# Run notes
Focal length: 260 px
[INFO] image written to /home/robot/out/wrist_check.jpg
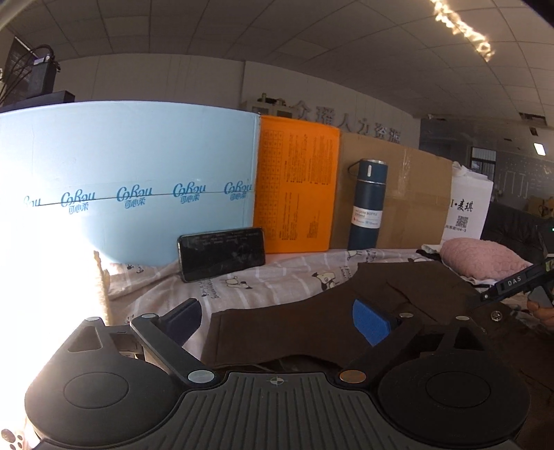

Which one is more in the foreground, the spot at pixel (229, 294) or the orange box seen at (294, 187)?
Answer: the spot at pixel (229, 294)
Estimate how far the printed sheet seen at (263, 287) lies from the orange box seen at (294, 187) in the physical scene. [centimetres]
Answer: roughly 22.6 centimeters
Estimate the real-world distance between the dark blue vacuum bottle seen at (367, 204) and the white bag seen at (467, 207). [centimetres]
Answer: roughly 51.1 centimeters
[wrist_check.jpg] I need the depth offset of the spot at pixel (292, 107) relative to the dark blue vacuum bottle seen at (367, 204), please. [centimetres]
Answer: roughly 322.9 centimeters
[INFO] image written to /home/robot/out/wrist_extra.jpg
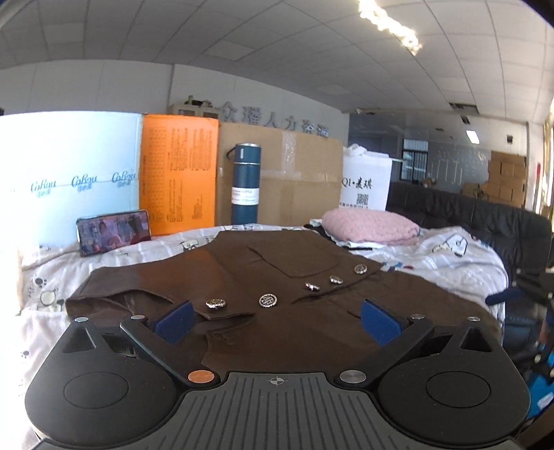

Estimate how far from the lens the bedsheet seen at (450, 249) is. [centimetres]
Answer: roughly 46.1 centimeters
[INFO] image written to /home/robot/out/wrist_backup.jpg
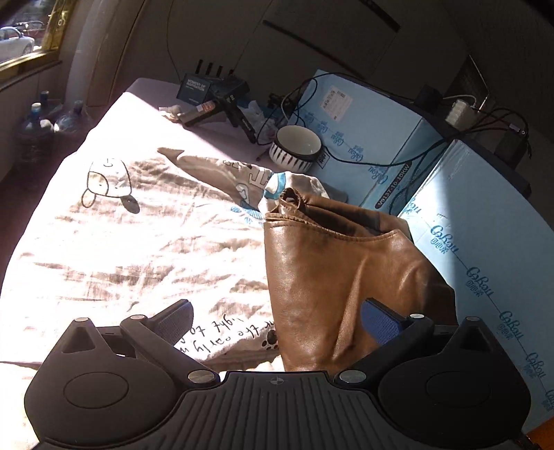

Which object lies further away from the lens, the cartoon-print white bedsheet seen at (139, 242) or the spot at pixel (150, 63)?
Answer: the spot at pixel (150, 63)
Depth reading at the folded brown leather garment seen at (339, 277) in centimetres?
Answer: roughly 24.1 centimeters
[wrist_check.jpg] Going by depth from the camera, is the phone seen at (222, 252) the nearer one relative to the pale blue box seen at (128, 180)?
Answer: no
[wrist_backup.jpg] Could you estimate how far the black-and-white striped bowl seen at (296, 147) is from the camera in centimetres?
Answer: roughly 55.8 centimeters
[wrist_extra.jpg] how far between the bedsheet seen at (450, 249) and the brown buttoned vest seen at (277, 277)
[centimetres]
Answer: roughly 38.1 centimeters
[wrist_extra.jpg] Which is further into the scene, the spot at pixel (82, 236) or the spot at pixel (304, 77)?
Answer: the spot at pixel (304, 77)
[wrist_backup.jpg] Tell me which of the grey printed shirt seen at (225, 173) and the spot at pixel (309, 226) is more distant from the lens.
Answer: the grey printed shirt seen at (225, 173)
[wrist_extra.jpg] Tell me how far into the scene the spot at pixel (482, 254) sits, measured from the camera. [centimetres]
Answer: roughly 43.5 centimeters
